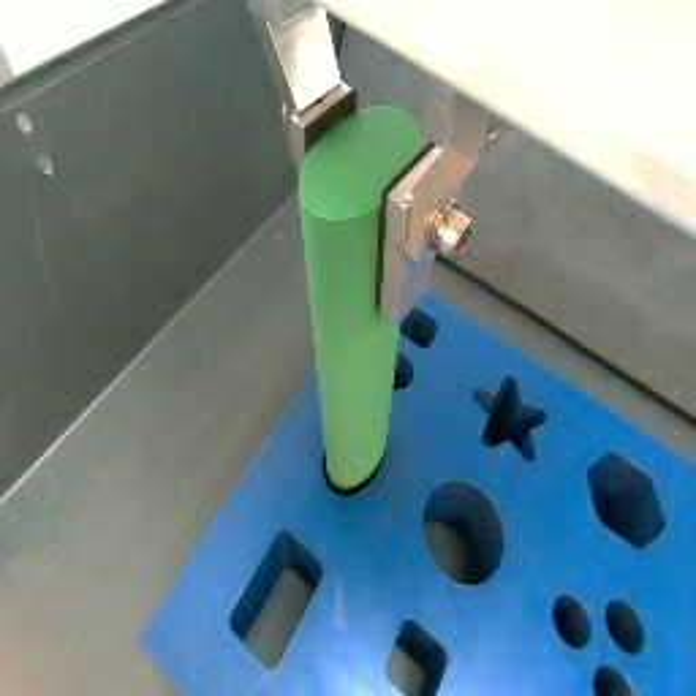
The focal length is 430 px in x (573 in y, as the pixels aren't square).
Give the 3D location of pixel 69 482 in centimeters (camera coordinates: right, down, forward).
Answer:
(-17.8, 6.7, 27.6)

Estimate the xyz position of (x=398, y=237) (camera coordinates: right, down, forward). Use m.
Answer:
(0.015, -0.022, 0.112)

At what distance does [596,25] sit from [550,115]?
0.035ft

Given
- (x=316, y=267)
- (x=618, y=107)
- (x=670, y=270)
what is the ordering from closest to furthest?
1. (x=618, y=107)
2. (x=316, y=267)
3. (x=670, y=270)

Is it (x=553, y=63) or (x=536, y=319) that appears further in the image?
(x=536, y=319)

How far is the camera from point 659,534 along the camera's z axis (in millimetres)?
231

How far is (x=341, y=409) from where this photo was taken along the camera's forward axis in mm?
173

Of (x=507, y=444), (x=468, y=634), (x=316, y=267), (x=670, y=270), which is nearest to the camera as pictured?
(x=316, y=267)

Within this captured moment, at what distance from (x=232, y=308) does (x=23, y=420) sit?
6.03 inches

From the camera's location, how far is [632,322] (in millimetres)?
330

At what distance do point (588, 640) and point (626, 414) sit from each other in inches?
6.70

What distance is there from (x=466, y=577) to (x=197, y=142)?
0.986 ft

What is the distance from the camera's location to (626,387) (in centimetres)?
33.5

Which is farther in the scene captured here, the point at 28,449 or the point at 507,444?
the point at 28,449

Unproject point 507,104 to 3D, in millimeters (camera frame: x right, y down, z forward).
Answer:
(30, -33, 75)

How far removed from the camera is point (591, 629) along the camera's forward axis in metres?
0.205

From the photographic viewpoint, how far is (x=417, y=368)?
27.2cm

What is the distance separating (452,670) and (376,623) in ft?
0.123

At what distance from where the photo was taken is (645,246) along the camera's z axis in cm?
32.1

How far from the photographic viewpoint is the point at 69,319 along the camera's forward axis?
28.1 centimetres

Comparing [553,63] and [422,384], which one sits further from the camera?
[422,384]

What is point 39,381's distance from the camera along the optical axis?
10.79 inches

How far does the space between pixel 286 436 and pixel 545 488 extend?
0.149m
